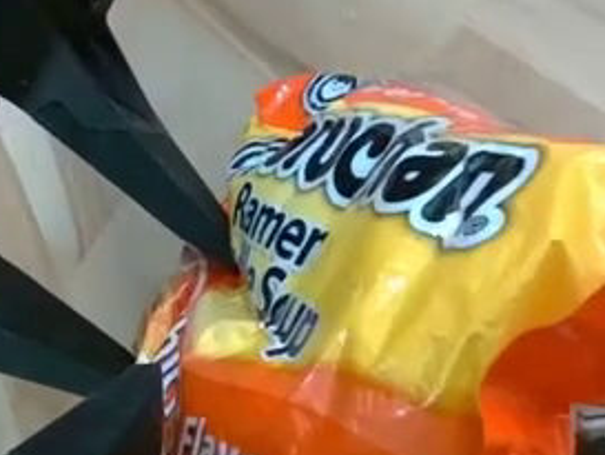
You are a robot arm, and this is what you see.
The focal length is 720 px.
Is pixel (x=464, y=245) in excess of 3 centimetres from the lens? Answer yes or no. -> Yes
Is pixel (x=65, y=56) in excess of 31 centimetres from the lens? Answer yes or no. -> No
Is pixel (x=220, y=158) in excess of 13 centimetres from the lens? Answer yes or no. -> Yes
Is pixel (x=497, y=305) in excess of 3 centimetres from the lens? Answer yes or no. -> Yes
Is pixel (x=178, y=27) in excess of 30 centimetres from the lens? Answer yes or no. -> No
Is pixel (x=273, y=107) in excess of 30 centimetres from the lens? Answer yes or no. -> No
